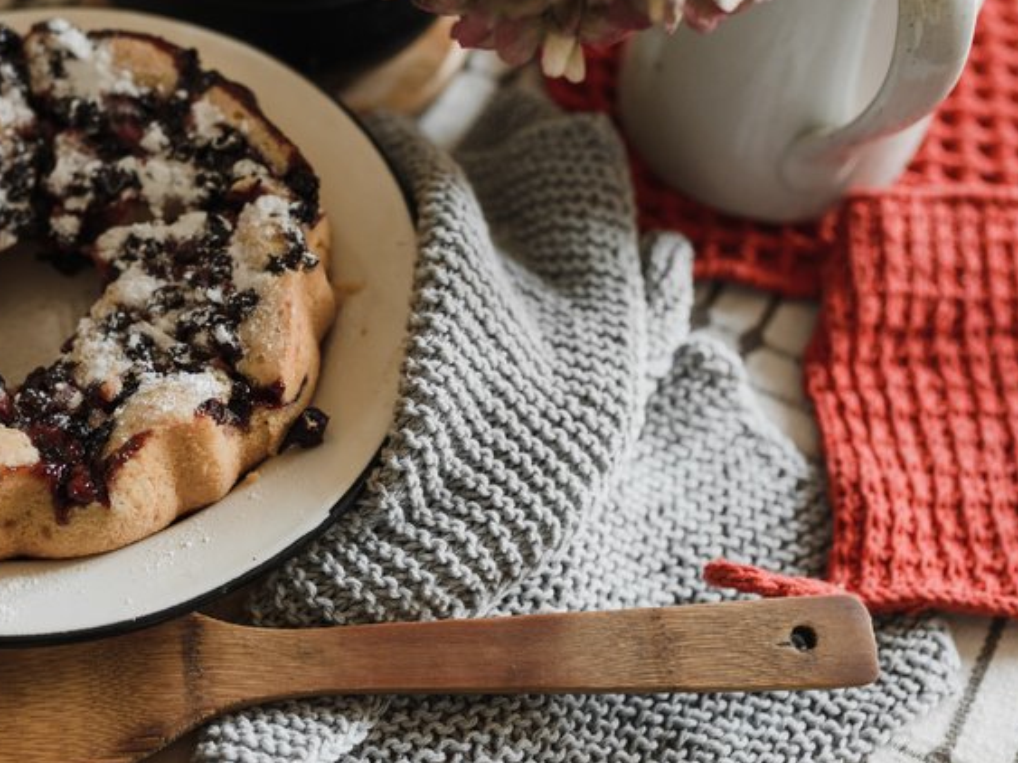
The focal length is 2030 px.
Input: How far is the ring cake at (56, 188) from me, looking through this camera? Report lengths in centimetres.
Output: 63.3 cm
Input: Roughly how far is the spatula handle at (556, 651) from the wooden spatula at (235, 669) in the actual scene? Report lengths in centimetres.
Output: 9.1 cm
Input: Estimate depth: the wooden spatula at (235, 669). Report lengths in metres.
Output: 0.576 m
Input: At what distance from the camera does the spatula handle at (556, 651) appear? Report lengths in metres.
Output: 0.577 m
